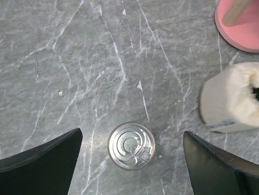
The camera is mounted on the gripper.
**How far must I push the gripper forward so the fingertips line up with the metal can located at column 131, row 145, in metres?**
Looks like 0.059 m.

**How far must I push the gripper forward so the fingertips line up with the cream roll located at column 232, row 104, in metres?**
Looks like 0.120 m.

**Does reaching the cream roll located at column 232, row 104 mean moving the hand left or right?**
I'd say right.

